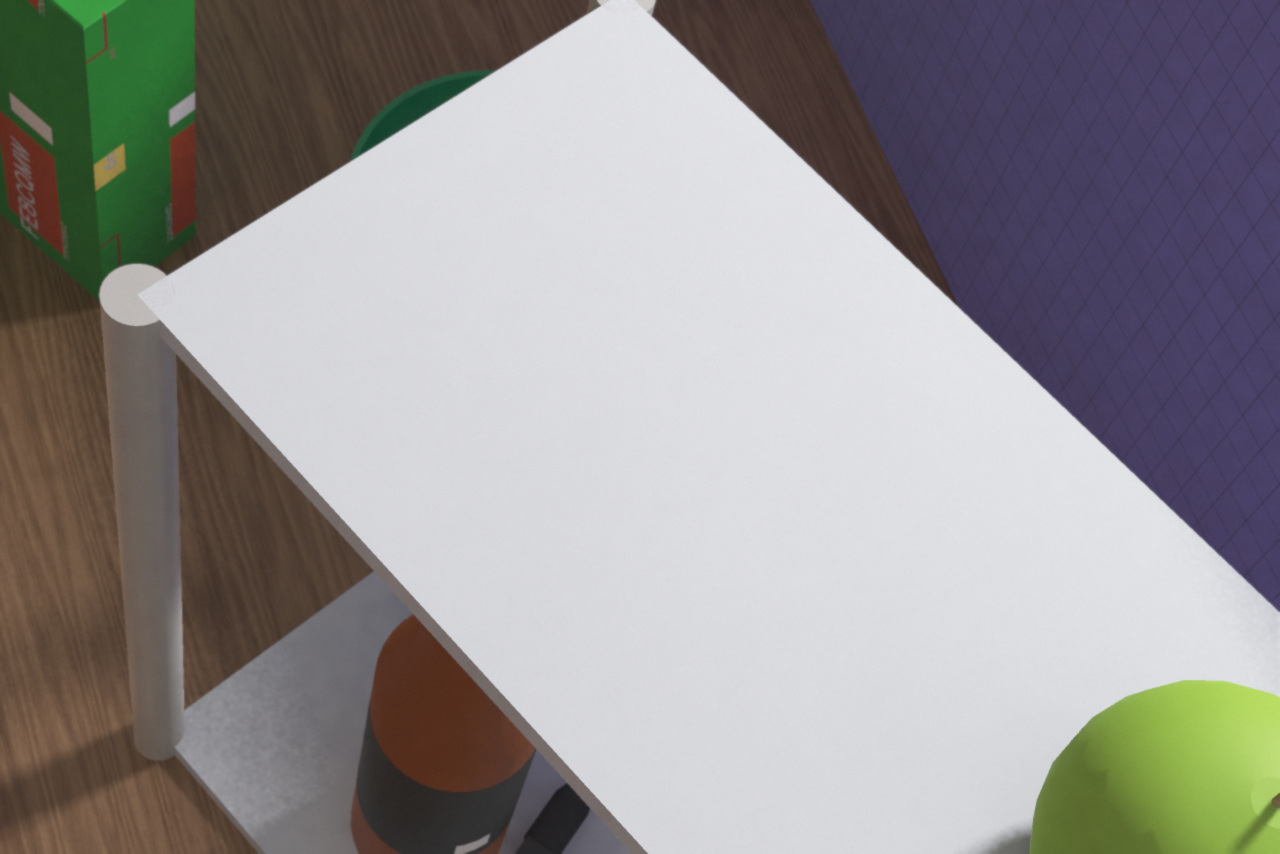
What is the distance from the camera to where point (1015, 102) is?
36.56 inches

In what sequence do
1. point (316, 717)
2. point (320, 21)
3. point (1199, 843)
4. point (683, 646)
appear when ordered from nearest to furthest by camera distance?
point (1199, 843) < point (683, 646) < point (316, 717) < point (320, 21)

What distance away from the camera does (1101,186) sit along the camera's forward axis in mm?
880

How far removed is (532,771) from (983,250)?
316 mm

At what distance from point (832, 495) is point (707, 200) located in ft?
0.32

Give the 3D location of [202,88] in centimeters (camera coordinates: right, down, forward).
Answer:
(-20.1, -15.6, 100.6)

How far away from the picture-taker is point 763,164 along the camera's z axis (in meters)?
0.63

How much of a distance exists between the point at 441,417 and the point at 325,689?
31.7 centimetres

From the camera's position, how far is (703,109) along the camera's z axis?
0.64 meters

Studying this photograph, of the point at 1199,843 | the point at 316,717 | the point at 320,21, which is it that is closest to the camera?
the point at 1199,843

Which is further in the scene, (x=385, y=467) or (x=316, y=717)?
(x=316, y=717)

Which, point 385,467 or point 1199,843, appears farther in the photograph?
point 385,467

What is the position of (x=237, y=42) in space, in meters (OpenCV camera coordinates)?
(-0.188, -0.180, 1.022)

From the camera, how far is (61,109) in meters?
0.84

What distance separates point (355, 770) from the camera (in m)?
0.85

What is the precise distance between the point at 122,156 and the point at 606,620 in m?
0.40

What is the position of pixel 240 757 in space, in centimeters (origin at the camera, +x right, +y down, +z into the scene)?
(-15.4, 12.8, 84.5)

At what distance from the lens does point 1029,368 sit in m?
0.97

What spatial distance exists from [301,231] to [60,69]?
26.6 centimetres

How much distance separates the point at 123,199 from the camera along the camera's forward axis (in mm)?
891

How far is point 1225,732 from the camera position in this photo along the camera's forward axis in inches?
19.16

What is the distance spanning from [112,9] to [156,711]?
0.26 metres

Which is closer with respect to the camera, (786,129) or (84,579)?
(84,579)
